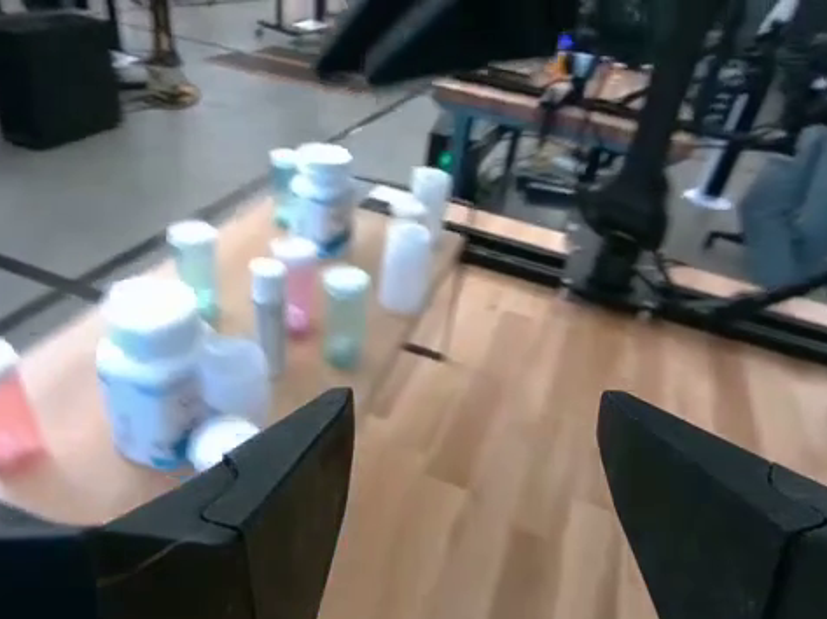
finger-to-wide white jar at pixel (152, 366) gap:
19.0 cm.
